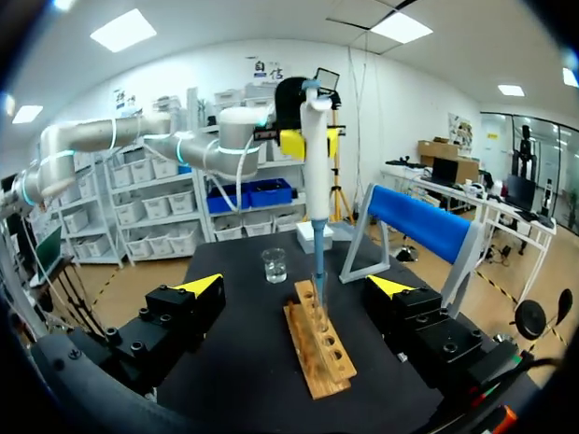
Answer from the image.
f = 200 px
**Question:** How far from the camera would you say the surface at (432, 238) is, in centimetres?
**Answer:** 25.7 cm

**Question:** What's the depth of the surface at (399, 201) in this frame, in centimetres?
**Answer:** 34.3 cm

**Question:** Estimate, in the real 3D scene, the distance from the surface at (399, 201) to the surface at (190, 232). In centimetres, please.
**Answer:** 203.8 cm

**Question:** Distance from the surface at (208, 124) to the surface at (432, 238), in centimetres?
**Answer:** 213.3 cm

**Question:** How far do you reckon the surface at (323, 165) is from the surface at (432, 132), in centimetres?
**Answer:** 388.7 cm

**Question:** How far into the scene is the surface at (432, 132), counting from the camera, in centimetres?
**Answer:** 266.3 cm

